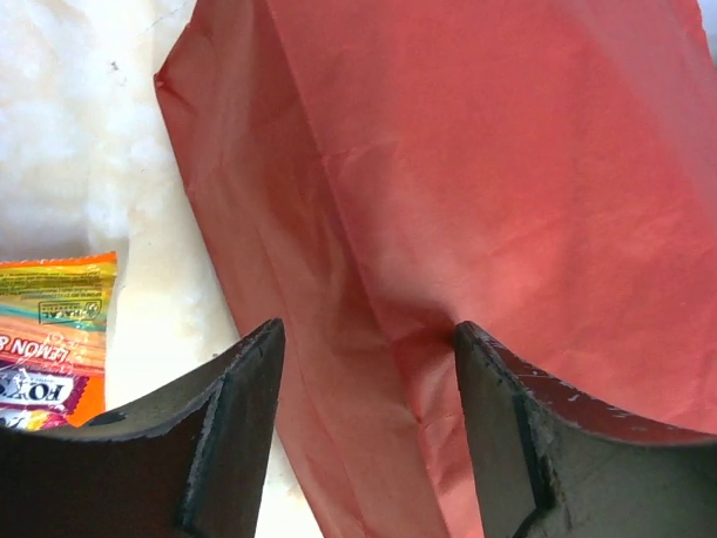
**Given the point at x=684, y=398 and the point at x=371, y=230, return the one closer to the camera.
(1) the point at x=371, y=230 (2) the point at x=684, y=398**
1

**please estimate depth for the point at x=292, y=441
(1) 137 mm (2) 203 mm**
2

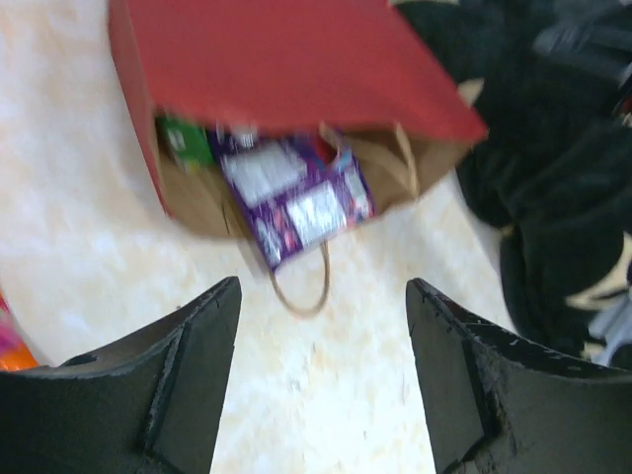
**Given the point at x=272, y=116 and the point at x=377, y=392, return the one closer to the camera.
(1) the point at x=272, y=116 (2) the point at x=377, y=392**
1

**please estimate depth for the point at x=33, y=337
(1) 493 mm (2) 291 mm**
2

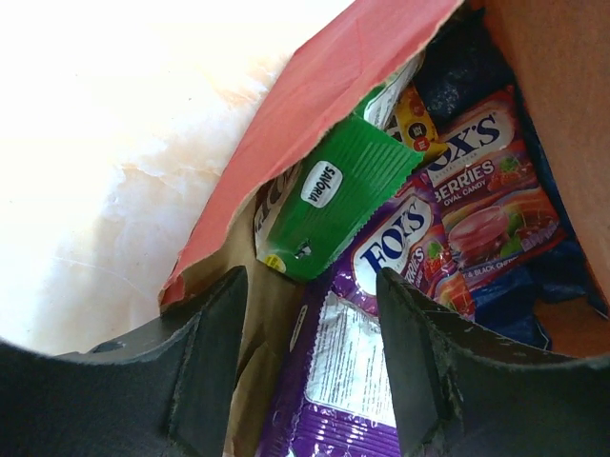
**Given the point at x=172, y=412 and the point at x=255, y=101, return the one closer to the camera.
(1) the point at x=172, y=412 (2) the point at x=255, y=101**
1

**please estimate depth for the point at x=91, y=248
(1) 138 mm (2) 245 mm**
1

